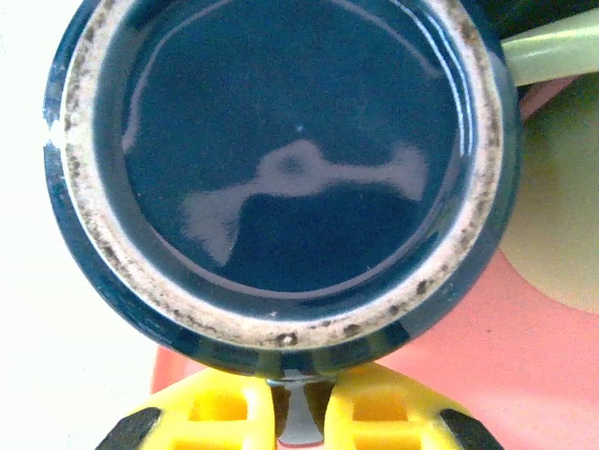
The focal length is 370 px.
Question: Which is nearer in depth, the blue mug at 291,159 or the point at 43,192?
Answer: the blue mug at 291,159

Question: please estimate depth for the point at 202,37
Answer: The depth is 6.1 cm.

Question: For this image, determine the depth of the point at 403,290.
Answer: 5.8 cm from the camera.

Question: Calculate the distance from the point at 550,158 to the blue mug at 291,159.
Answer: Just about 7.0 cm.

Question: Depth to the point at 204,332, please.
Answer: The point at 204,332 sits about 5.6 cm away.

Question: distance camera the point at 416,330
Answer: Roughly 6.1 cm.

